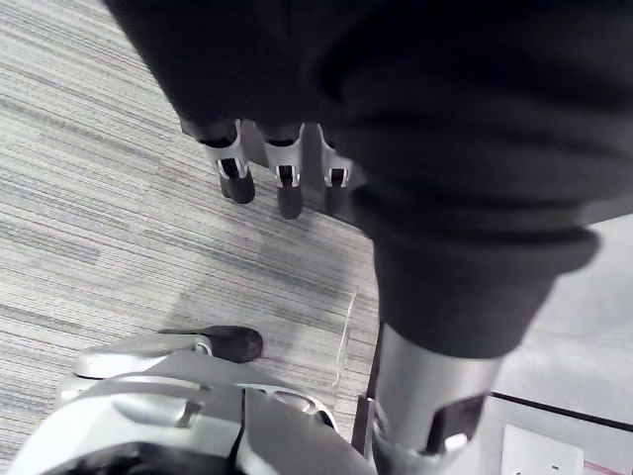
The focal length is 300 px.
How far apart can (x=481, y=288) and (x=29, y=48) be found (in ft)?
2.552

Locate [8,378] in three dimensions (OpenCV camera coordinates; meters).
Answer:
(-0.468, 0.194, 0.435)

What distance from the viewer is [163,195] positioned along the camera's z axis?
0.537 meters

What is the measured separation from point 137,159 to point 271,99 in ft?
1.843

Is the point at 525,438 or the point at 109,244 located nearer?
the point at 525,438

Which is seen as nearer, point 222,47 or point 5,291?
point 222,47

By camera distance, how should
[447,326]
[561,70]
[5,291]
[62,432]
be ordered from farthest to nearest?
[5,291]
[62,432]
[447,326]
[561,70]

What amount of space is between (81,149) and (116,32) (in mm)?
239

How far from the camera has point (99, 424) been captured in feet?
0.354

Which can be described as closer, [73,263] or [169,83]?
[169,83]

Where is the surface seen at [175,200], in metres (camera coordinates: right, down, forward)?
(-0.270, -0.084, 0.542)

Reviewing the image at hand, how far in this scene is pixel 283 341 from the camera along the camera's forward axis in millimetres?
571

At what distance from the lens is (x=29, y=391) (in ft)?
1.449

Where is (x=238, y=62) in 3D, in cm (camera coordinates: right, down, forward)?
(-2.1, -4.5, 7.3)

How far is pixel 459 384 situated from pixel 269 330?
0.525 m

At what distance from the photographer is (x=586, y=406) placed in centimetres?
31.0

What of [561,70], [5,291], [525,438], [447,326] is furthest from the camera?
[5,291]

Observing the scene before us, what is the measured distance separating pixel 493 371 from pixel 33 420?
63.6cm

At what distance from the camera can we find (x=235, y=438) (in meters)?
0.113

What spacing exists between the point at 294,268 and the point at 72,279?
36.1cm

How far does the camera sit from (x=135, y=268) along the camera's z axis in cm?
50.7

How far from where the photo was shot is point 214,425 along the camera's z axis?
0.116m

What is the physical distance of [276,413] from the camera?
12.6cm
